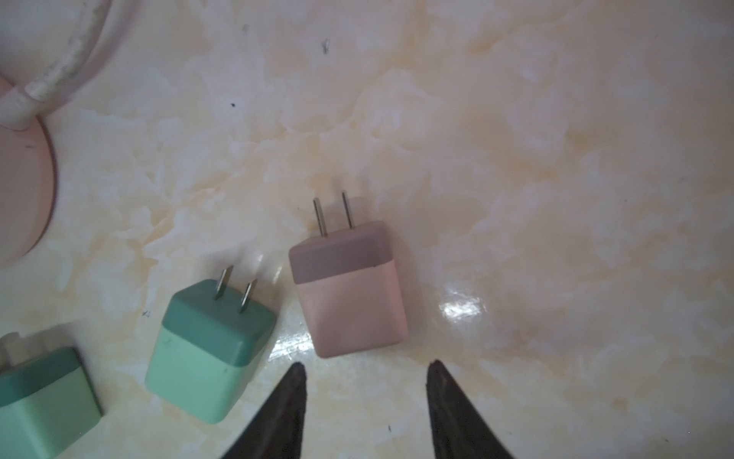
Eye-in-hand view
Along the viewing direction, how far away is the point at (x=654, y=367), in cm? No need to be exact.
12
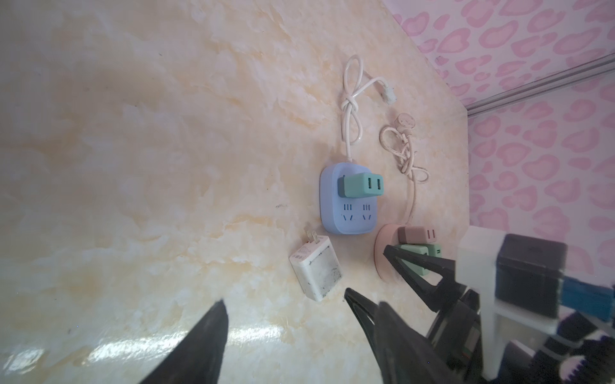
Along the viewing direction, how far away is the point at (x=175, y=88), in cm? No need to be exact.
22
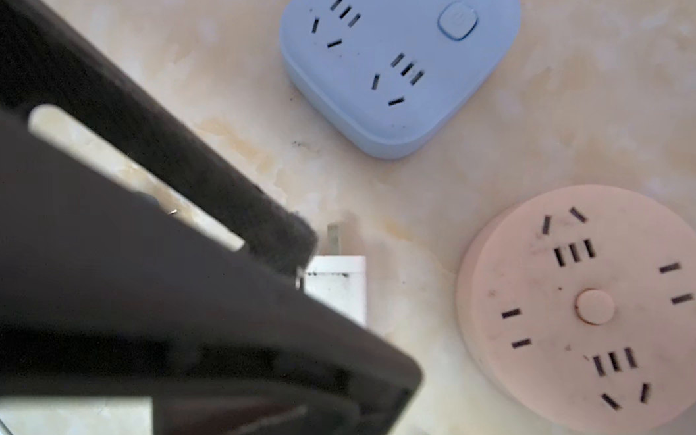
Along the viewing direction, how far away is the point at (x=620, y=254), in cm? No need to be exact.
22
